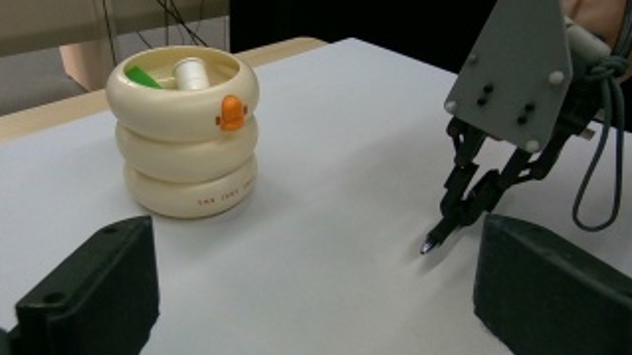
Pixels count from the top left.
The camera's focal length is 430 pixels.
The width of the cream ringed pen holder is 3.8 inches.
